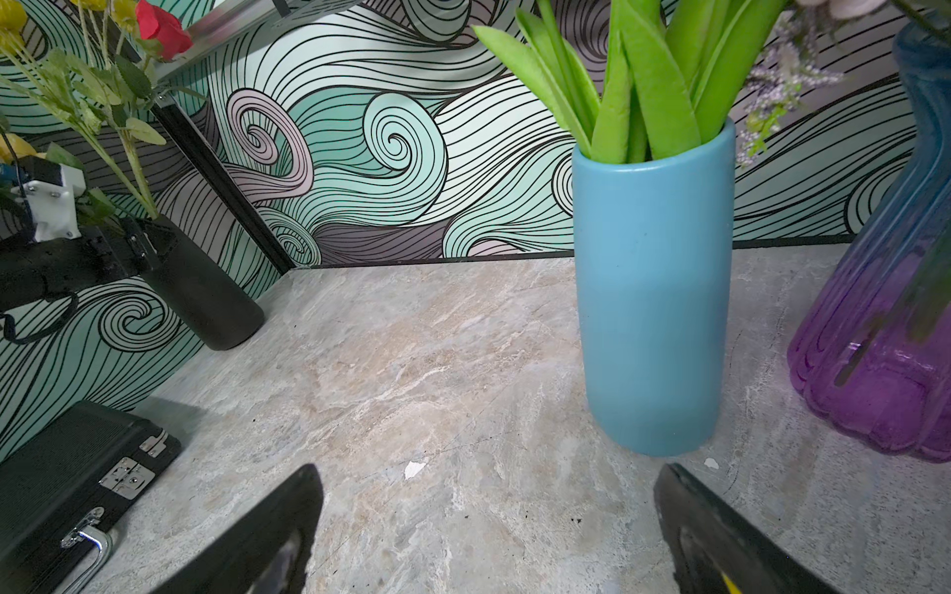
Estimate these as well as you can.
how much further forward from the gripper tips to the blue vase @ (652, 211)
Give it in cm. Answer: 9.4 cm
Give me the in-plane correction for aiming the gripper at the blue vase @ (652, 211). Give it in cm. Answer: 7.7 cm right / 5.0 cm up
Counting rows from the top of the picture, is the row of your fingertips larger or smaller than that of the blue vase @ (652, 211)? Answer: larger
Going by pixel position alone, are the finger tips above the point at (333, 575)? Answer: yes
